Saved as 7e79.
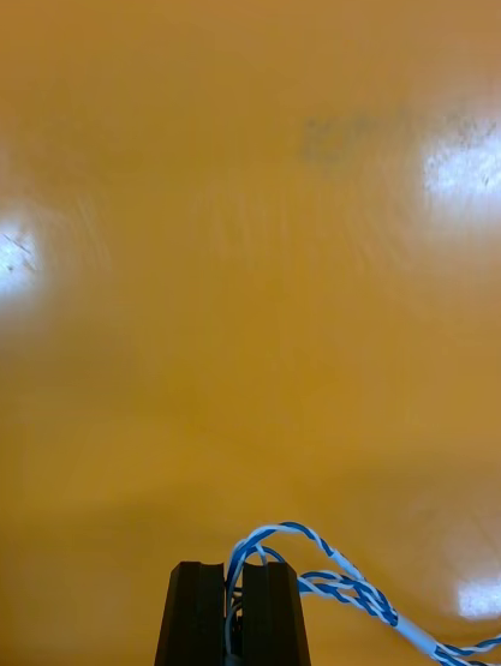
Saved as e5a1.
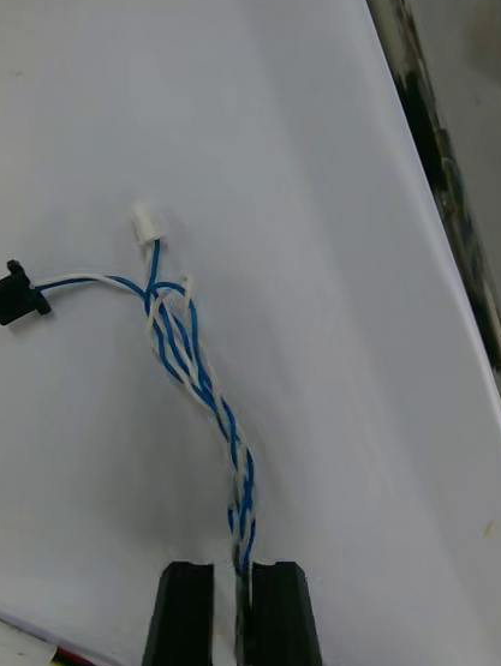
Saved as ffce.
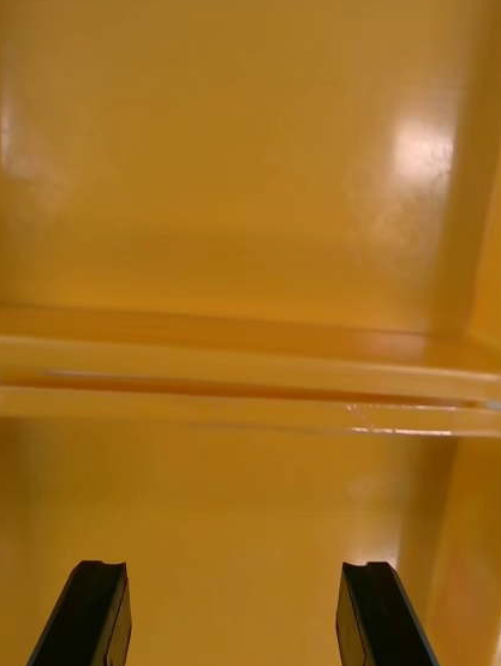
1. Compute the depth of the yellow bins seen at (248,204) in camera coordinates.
~26.9 cm.
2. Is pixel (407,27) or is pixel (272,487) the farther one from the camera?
Pixel (272,487).
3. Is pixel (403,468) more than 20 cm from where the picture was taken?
Yes.
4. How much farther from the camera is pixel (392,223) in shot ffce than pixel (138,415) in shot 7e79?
13.1 cm.
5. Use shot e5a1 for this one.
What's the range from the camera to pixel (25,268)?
~10.0 cm.
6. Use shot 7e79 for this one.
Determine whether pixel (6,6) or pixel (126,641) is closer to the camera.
Pixel (6,6).
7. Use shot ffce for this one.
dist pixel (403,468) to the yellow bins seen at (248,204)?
~19.2 cm.
